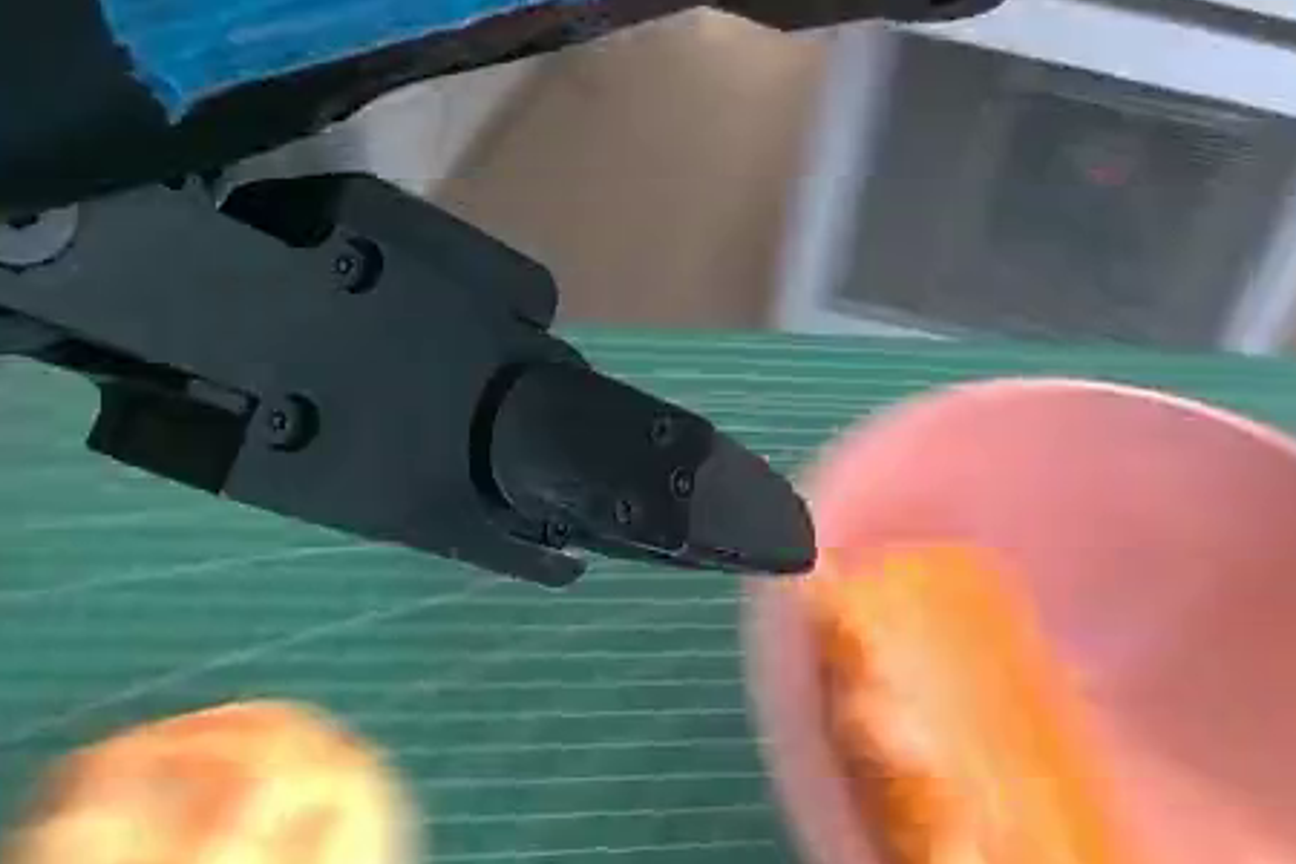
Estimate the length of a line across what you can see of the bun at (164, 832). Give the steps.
Real size ≈ 8.6 cm
Edge pixels: (15, 832), (416, 832)
Size in pixels = 416 - 15 = 401 px
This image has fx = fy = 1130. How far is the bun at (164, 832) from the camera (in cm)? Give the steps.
Distance from the camera = focal length * real size / size in pixels = 1130 * 8.6 / 401 = 24.2 cm
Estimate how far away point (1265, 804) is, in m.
0.304
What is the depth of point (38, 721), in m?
0.283
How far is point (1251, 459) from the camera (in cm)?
32.3
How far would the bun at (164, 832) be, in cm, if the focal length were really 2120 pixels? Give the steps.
Distance from the camera = focal length * real size / size in pixels = 2120 * 8.6 / 401 = 45.5 cm
